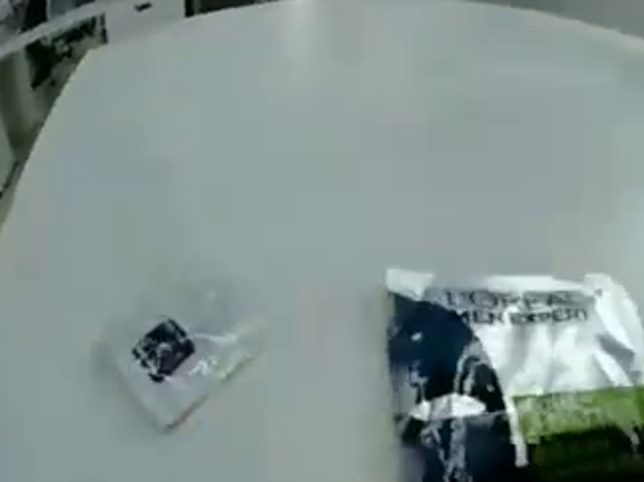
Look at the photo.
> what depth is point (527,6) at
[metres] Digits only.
2.362
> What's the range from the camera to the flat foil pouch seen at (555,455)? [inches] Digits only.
4.2
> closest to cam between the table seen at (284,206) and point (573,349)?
point (573,349)
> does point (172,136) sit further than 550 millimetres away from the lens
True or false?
False.
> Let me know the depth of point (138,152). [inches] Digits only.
12.1
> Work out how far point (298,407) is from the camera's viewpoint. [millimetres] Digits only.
145
